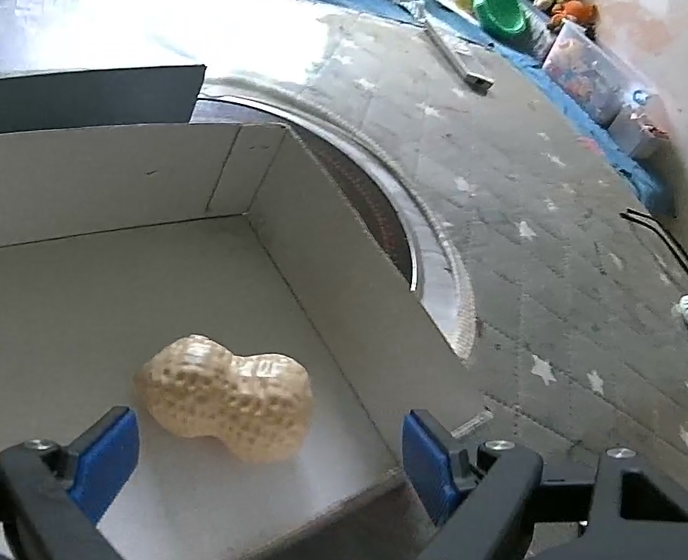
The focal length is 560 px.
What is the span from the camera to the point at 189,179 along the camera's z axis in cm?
29.2

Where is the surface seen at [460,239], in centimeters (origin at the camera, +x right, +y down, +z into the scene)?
(9.4, -3.2, 44.2)

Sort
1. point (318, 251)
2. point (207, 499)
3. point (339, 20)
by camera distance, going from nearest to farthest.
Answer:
point (207, 499)
point (318, 251)
point (339, 20)

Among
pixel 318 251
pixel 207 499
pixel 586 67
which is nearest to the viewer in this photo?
pixel 207 499

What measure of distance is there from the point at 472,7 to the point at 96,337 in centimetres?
249.4

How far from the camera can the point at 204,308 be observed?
0.28 metres

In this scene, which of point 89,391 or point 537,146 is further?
point 537,146

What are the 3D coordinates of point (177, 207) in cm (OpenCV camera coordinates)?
(-9.3, -4.1, 30.3)

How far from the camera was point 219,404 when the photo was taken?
0.22 meters

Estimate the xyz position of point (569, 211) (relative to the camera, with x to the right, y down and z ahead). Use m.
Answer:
(0.251, -0.074, 0.583)

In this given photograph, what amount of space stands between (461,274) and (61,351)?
0.28 m

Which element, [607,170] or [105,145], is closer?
[105,145]

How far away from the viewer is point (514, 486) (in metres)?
0.09

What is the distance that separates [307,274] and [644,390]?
328mm

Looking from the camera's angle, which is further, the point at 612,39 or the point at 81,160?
the point at 612,39

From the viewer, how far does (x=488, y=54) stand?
857 mm

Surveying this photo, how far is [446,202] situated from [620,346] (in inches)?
8.08

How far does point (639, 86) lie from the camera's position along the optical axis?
2.03 meters

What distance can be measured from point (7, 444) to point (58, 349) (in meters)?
0.05

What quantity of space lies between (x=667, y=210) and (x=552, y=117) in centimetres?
168.4

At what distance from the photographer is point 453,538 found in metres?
0.07

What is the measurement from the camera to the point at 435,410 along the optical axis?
0.828 feet

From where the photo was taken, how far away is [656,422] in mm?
417
